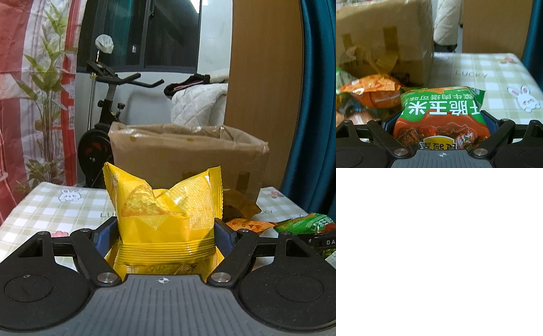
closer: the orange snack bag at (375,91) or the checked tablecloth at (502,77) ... the orange snack bag
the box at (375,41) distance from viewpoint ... 9.4 inches
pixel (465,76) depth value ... 14.8 inches
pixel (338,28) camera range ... 8.6 inches
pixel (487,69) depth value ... 15.7 inches
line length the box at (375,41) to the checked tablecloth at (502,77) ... 13.3 inches
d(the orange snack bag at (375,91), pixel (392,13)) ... 5.4 inches
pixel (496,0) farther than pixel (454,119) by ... 13.6 inches
